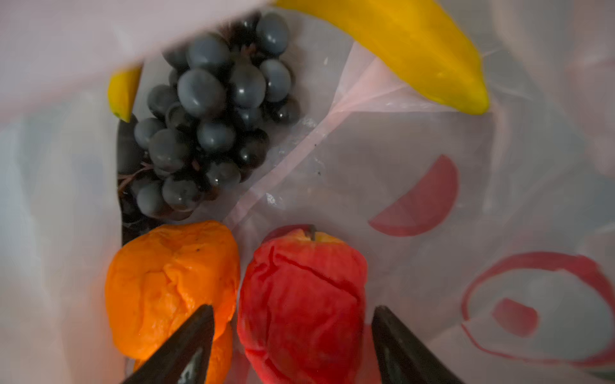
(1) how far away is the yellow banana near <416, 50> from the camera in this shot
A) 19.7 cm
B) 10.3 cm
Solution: B
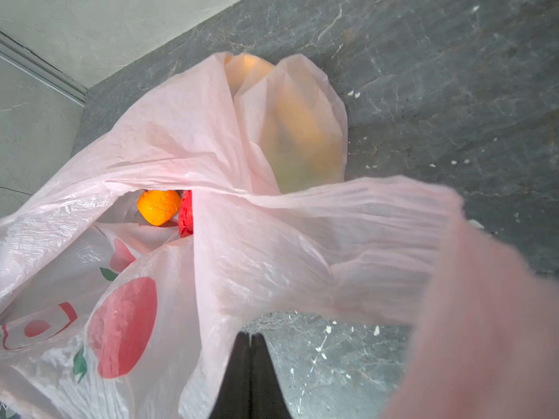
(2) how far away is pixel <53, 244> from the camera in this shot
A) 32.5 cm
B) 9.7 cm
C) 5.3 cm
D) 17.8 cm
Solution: D
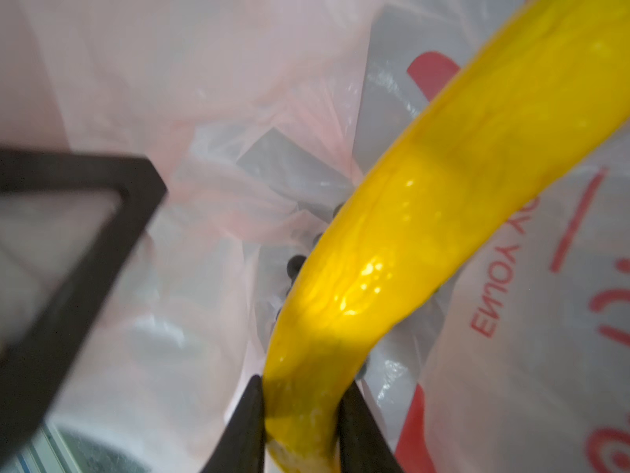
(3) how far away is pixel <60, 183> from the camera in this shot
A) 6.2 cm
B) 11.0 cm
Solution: A
